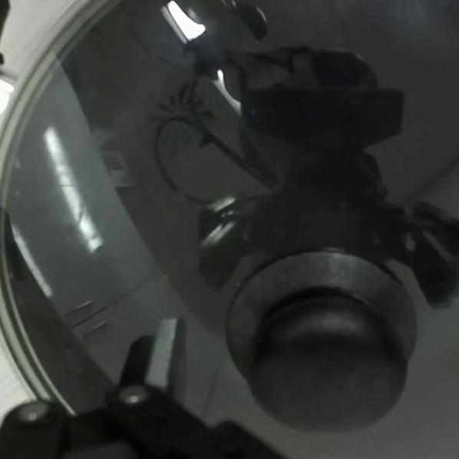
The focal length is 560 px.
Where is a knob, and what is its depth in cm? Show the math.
Pixel: (327, 368)
Endpoints: (260, 331), (396, 399)
Apparent size = √((396 - 260)² + (399 - 331)²) = 152 px
Real size ≈ 4.4 cm
Distance from the camera = focal length × real size / apparent size = 560 × 4.4 / 152 = 16.2 cm
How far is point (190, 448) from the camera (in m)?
0.093
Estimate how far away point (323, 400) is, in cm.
16.6
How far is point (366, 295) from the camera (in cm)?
16.8
